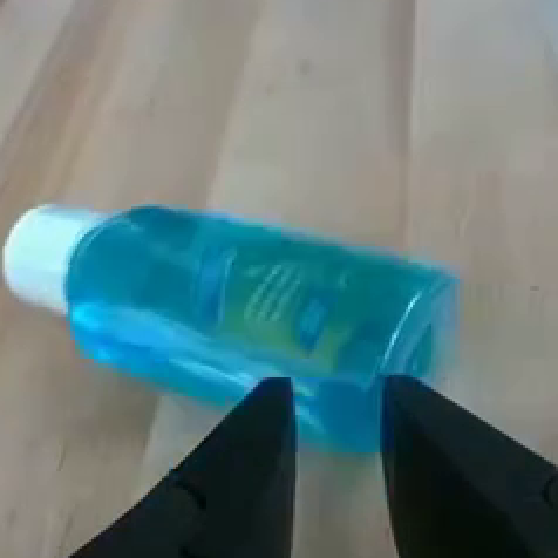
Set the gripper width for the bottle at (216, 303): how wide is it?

approximately 30 millimeters

